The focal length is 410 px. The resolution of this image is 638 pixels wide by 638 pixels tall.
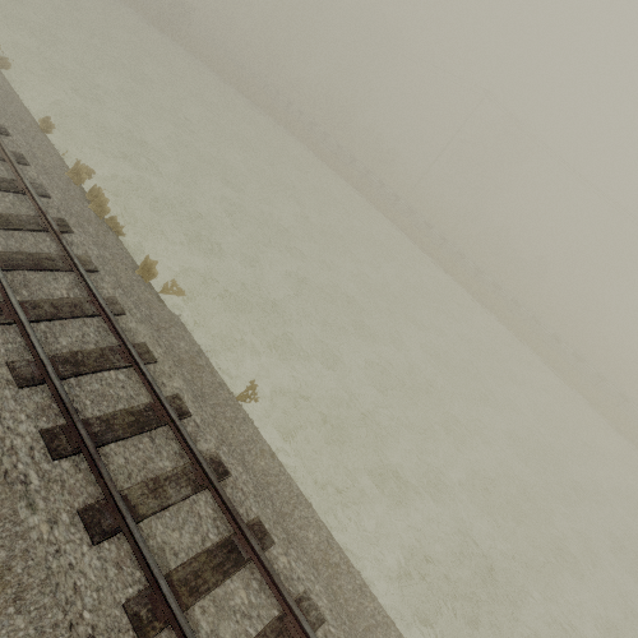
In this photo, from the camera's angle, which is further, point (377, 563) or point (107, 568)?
point (377, 563)

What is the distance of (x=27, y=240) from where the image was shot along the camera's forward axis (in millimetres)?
8783

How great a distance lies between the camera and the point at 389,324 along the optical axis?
783 inches

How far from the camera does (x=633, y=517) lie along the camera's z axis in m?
18.6

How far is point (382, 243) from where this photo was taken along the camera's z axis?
29.7 meters

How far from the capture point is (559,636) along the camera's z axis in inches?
414

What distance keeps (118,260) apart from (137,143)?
11.5 meters

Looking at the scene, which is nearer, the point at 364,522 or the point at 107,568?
the point at 107,568

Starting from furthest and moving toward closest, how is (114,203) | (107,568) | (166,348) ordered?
(114,203), (166,348), (107,568)

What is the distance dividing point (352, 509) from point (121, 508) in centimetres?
613

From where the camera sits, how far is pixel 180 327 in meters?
9.82

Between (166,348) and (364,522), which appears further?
(364,522)

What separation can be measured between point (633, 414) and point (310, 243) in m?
27.7

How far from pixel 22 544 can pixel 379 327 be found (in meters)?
15.8

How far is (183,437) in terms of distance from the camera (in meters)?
7.08

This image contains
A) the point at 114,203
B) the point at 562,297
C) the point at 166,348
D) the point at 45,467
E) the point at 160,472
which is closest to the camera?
the point at 45,467

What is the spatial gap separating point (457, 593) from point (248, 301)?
1060 cm
